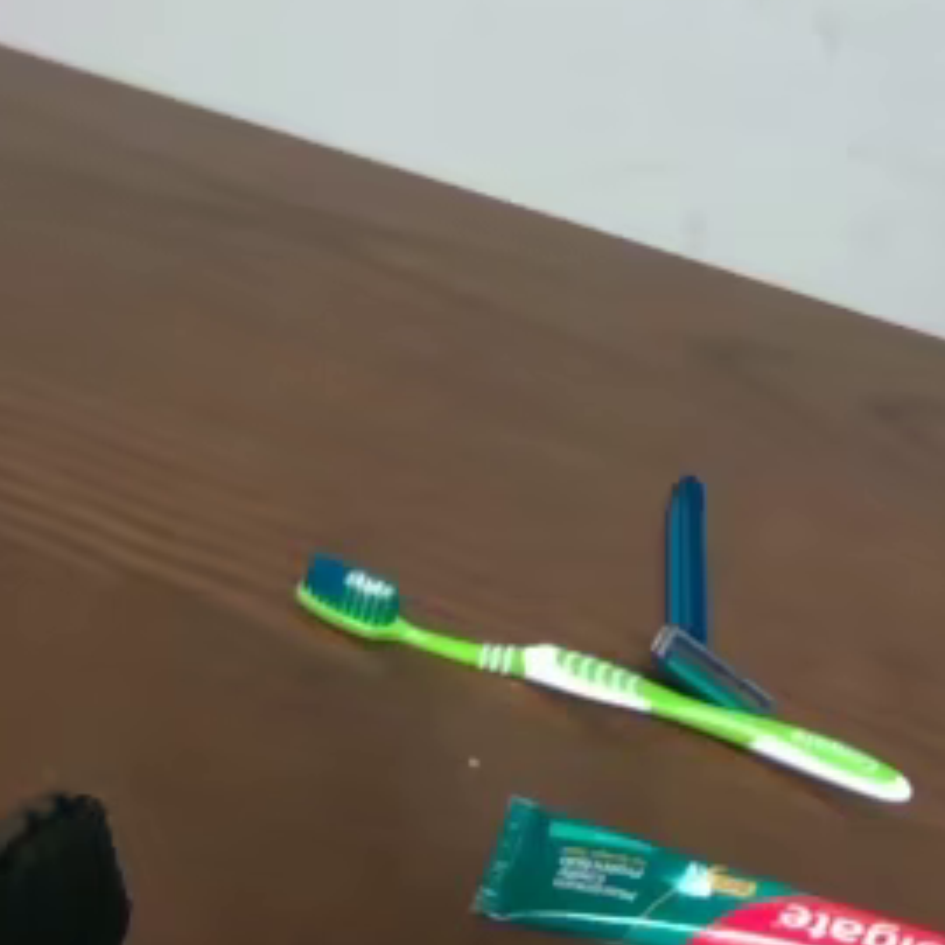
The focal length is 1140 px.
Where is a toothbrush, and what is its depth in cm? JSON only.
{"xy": [348, 596], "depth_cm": 32.9}
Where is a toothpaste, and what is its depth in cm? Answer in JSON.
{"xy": [579, 880], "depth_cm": 26.8}
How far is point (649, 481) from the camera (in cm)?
43.4
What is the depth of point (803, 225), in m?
0.597
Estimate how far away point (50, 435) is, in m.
0.370
